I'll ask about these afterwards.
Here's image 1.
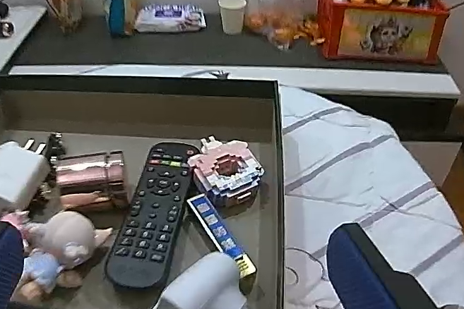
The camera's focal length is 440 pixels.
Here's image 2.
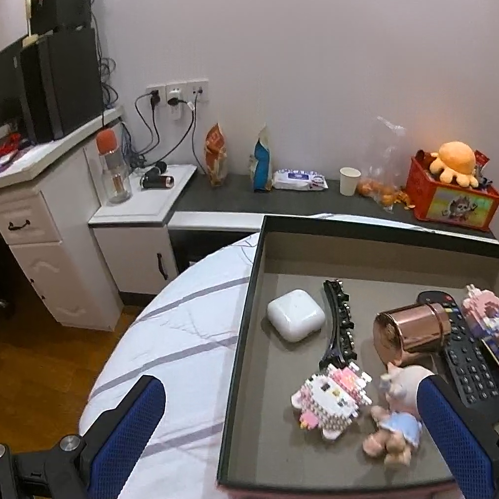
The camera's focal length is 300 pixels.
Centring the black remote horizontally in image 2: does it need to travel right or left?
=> Left
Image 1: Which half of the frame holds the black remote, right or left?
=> Left
